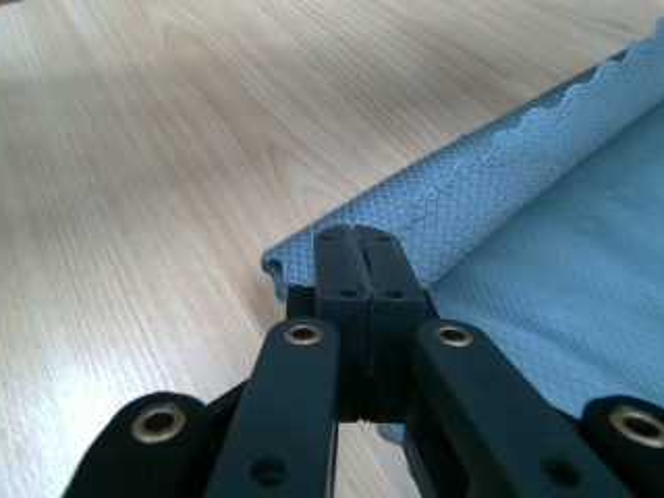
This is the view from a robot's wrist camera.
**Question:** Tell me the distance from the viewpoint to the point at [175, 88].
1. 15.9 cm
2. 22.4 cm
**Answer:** 2. 22.4 cm

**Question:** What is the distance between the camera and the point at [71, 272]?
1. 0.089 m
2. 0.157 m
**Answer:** 2. 0.157 m

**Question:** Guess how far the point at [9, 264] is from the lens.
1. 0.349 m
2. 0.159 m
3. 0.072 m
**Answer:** 2. 0.159 m

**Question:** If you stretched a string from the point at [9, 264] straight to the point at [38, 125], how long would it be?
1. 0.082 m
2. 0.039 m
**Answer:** 1. 0.082 m

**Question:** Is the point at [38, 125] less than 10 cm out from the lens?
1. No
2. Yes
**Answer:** 1. No

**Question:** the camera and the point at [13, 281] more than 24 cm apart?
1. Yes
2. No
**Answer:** 2. No

